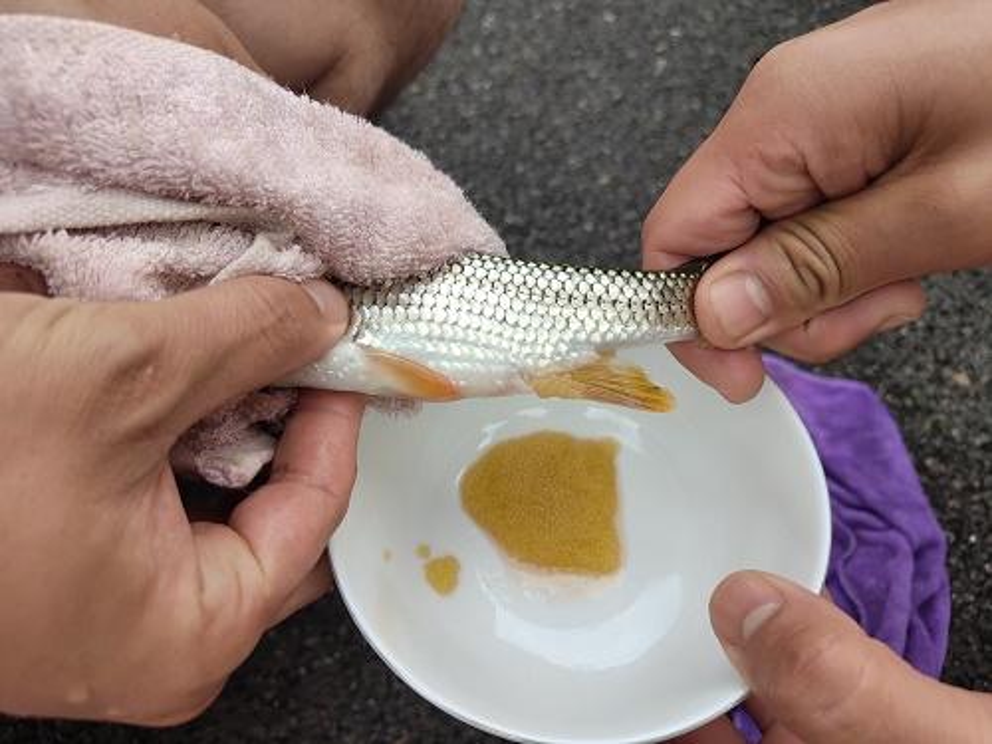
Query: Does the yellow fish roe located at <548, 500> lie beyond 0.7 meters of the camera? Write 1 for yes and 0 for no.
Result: 0
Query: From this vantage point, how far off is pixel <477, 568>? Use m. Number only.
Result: 0.395
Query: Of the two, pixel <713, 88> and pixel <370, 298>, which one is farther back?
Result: pixel <713, 88>
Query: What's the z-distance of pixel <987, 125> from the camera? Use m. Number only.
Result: 0.338
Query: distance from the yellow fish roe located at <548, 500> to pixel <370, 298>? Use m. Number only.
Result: 0.087
